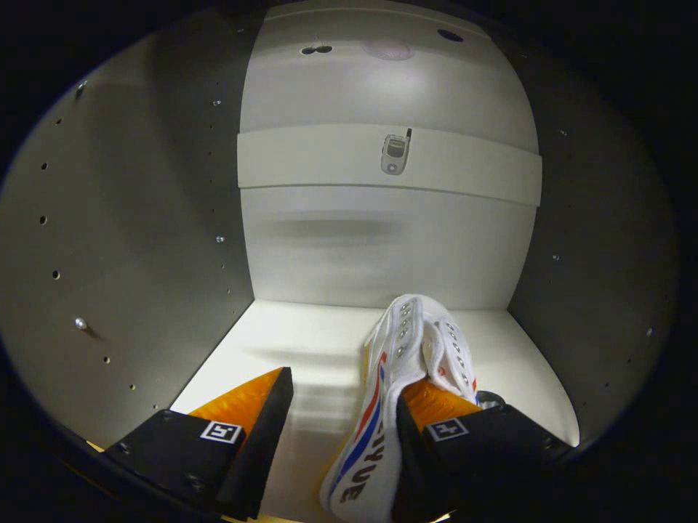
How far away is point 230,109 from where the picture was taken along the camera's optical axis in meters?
0.177

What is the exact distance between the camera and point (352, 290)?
0.923 ft

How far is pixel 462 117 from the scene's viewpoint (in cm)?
18.7

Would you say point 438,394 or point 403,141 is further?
point 403,141

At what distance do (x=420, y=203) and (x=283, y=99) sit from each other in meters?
0.198

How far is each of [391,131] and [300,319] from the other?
0.822 feet

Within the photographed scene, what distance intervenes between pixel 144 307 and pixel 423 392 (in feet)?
0.587

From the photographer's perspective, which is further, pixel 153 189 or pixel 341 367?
pixel 341 367

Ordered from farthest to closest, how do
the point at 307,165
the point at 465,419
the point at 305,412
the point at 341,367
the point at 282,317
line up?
the point at 282,317 > the point at 307,165 > the point at 341,367 > the point at 305,412 > the point at 465,419

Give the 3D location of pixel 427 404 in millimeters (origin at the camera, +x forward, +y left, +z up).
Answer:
(85, -36, -73)

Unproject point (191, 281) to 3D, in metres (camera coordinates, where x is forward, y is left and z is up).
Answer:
(0.169, 0.132, -0.018)

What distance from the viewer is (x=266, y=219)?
0.250 meters

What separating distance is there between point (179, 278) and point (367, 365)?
17.3 centimetres

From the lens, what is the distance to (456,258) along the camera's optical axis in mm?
253

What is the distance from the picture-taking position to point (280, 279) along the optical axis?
0.282 meters

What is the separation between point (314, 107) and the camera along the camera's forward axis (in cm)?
19.7

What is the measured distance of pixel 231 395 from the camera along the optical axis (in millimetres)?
91

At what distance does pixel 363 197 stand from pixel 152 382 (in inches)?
10.49

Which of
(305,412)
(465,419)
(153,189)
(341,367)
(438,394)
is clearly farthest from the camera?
(341,367)

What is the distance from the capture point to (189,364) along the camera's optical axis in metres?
0.152

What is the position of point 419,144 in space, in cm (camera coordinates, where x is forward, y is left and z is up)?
(20.6, -7.2, 13.5)

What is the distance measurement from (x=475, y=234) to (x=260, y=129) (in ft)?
0.883

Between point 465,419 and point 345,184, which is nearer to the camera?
point 465,419
